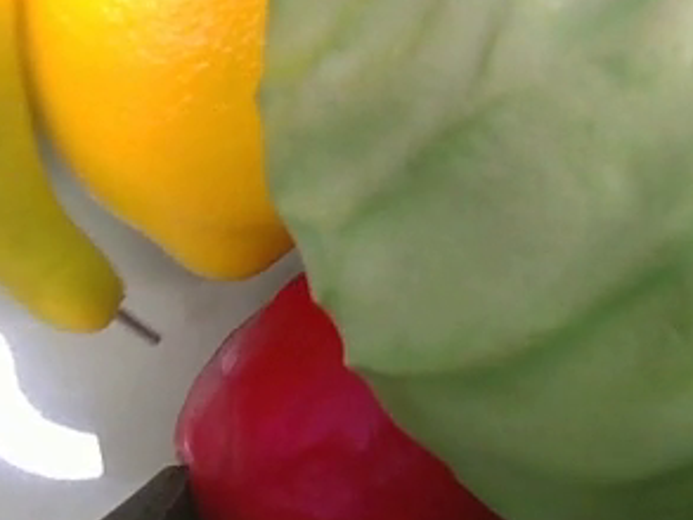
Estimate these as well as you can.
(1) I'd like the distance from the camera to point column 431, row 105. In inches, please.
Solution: roughly 2.9 in
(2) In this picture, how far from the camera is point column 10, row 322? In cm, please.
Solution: roughly 17.4 cm
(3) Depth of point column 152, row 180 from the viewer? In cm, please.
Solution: roughly 12.4 cm
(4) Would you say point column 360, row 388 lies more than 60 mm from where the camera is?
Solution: yes
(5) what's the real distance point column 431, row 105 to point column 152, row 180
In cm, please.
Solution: roughly 6.0 cm
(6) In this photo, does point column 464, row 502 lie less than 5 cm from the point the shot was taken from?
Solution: no
